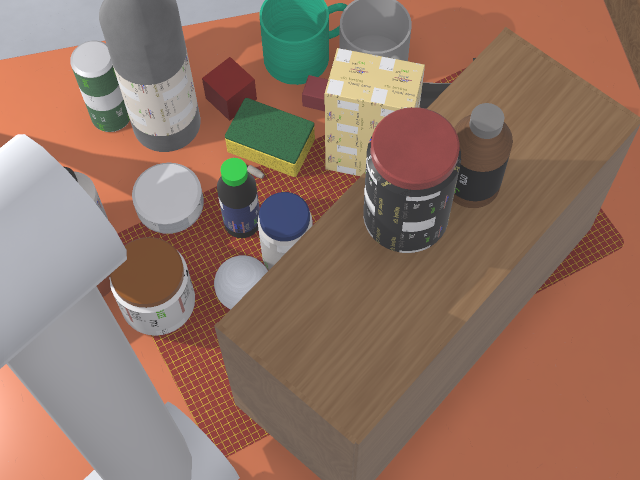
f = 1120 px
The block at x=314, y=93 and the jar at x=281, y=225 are 0.25 meters apart.
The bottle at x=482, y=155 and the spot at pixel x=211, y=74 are 0.51 meters apart.
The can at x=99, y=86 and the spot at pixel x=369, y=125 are 0.33 meters apart.
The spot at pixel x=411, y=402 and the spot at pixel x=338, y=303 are 0.13 meters apart.
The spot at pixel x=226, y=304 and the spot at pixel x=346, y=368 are 0.30 meters apart.
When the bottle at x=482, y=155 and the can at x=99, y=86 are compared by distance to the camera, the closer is the bottle.
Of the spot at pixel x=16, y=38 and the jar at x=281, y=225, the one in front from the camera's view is the jar at x=281, y=225.
